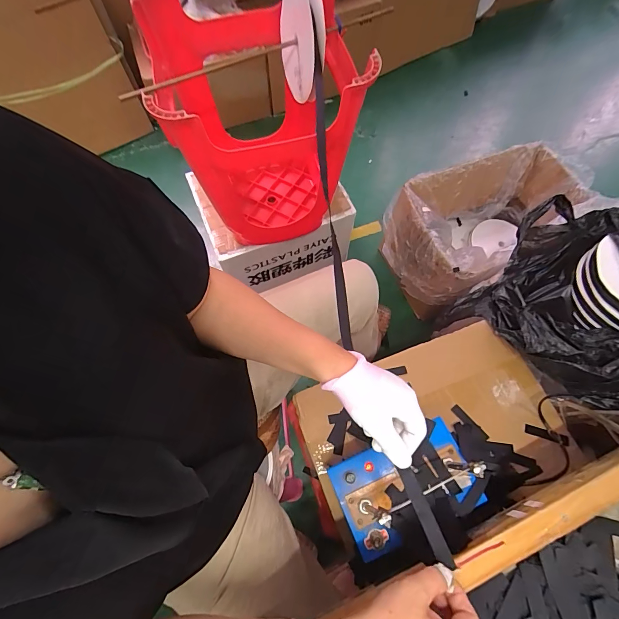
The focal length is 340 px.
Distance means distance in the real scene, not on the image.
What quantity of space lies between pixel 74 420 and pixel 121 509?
7.0 cm

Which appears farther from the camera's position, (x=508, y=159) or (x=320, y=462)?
(x=508, y=159)

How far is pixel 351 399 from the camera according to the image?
342mm

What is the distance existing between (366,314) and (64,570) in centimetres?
57.7

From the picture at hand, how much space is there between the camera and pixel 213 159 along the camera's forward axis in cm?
57.5

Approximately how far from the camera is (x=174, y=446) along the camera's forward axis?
0.807 feet

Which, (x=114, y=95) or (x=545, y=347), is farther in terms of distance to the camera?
(x=114, y=95)

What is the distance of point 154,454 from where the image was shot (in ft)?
0.752

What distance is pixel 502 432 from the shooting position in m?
0.579

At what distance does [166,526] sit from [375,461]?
28.5 cm

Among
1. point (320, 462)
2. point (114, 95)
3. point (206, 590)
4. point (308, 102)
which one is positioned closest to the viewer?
point (206, 590)

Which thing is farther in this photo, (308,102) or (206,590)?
(308,102)

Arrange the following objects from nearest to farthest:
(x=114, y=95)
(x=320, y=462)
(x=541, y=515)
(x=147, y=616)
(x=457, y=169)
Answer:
(x=147, y=616), (x=541, y=515), (x=320, y=462), (x=457, y=169), (x=114, y=95)

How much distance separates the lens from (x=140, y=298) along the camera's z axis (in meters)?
0.237

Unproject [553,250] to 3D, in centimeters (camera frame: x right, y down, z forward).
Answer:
(51.2, -12.3, 71.9)

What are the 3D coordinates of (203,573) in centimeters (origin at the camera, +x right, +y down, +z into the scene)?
(-13.0, 32.2, 40.0)

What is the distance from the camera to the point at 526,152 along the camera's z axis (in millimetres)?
1037

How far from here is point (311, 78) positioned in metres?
0.633

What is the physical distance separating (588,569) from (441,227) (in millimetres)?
801

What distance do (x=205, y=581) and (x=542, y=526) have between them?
38.5 cm

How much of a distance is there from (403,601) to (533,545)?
166mm

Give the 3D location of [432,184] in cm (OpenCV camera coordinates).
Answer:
(36.1, -36.8, 100.6)

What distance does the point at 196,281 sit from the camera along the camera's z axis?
32.5cm
